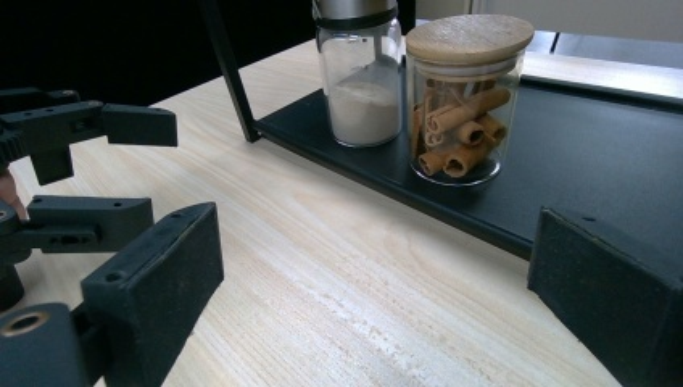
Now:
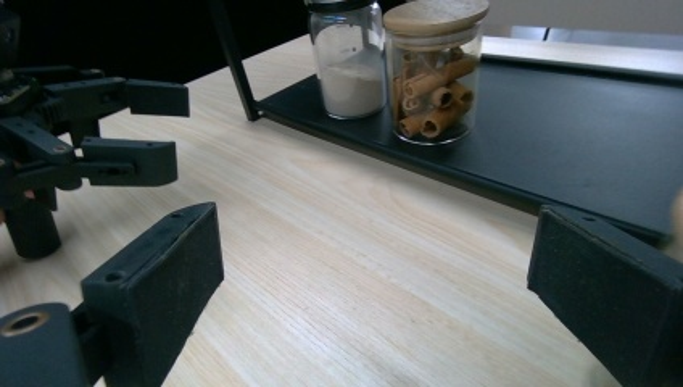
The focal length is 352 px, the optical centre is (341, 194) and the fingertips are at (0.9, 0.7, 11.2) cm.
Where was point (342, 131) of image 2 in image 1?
[352, 165]
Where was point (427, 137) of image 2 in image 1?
[451, 177]
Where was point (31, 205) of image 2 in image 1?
out of view
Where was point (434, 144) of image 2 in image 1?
[458, 185]
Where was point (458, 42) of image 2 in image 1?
[495, 74]
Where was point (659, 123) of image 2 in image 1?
out of view
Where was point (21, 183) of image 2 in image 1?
out of view
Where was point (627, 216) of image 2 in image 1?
out of view
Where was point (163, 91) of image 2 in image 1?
[146, 118]
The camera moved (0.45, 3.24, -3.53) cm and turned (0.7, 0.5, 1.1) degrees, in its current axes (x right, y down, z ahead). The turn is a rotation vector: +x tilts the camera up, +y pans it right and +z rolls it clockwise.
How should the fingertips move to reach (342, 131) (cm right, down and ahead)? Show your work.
Same point in image 1: (352, 165)
Lens distortion: small
With the camera's turn undone = (352, 165) rotated by (-0.7, -0.5, -1.1) degrees = (348, 169)
Parallax in y = 169 - 131 = 38 px
Pixels from centre = 169 - 194 = -25 px
Depth = (focal length × move down - pixels from centre × move ahead) / parallax = (352 × 3.24 - (-25) × (-3.53)) / 38 = (1140.48 - 88.25) / 38 = 1052.23 / 38 = 27.7 cm
Right of the camera = (x - centre x) × depth / focal length = (342 - 341) × 27.7 / 352 = 0.1 cm
Down from the camera = (y - centre y) × depth / focal length = (131 - 194) × 27.7 / 352 = -5.0 cm
From the fingertips = (right, down, depth) - fingertips = (0.1, -5.0, 27.7) - (0.9, 0.7, 11.2) = (-0.8, -5.7, 16.5) cm
Would closing now pinch that exact spot? no
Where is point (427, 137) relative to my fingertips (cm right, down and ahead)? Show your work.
Same point in image 1: (451, 177)
Lens distortion: small
With the camera's turn undone = (451, 177) rotated by (-0.7, -0.5, -1.1) degrees = (447, 179)
Parallax in y = 179 - 137 = 42 px
Pixels from centre = 179 - 194 = -15 px
Depth = (focal length × move down - pixels from centre × move ahead) / parallax = (352 × 3.24 - (-15) × (-3.53)) / 42 = (1140.48 - 52.95) / 42 = 1087.53 / 42 = 25.9 cm
Right of the camera = (x - centre x) × depth / focal length = (427 - 341) × 25.9 / 352 = 6.3 cm
Down from the camera = (y - centre y) × depth / focal length = (137 - 194) × 25.9 / 352 = -4.2 cm
From the fingertips = (right, down, depth) - fingertips = (6.3, -4.2, 25.9) - (0.9, 0.7, 11.2) = (5.4, -4.9, 14.7) cm
Would closing now pinch that exact spot? no
